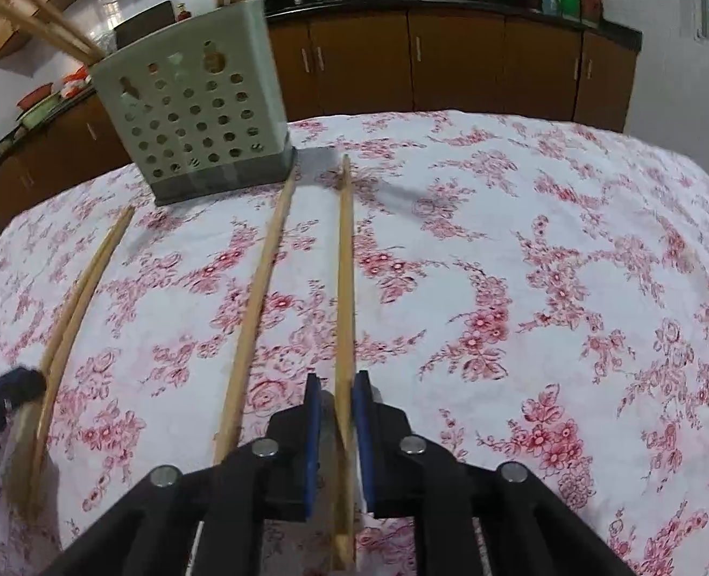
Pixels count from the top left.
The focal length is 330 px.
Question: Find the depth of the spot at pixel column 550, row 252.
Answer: About 17.3cm.

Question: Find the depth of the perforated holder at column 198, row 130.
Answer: About 20.5cm.

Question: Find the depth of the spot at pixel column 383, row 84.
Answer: About 116.3cm.

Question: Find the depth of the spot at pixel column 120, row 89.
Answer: About 16.1cm.

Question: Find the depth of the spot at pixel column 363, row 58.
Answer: About 107.7cm.

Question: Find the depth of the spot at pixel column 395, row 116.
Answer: About 31.4cm.

